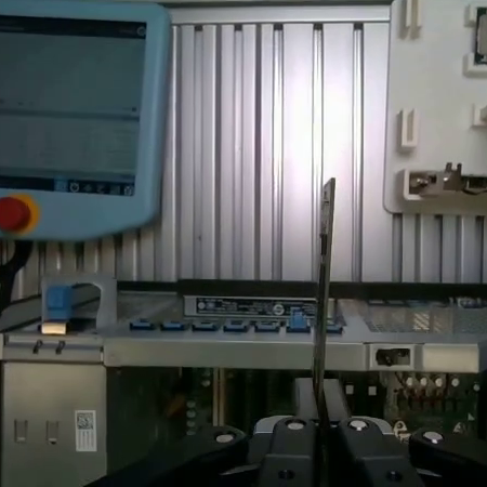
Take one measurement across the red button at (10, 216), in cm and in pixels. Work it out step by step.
Real span ≈ 3.0 cm
Edges: (10, 197), (10, 231)
Span in the image = 231 - 197 = 34 px
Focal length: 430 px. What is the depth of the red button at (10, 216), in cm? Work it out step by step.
Depth = focal length * real span / span in the image = 430 * 3.0 / 34 = 37.9 cm
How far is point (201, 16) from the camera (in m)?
0.422
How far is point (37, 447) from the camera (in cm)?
26.2
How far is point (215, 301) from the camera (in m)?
0.409
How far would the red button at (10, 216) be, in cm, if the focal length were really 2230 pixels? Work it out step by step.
Depth = focal length * real span / span in the image = 2230 * 3.0 / 34 = 196.8 cm
